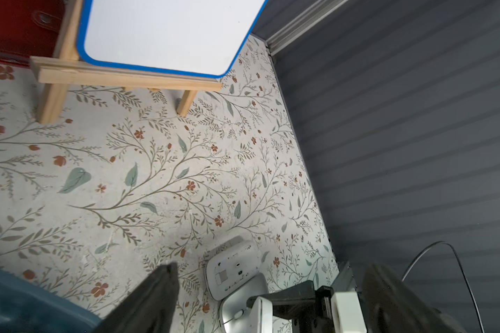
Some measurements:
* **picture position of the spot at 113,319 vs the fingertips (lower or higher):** Lower.
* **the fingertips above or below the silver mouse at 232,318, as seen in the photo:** Above.
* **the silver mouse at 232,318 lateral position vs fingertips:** Left: 5.1 centimetres.
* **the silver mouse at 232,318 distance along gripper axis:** 13.3 centimetres.
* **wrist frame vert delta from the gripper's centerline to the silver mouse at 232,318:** Down: 27.9 centimetres.
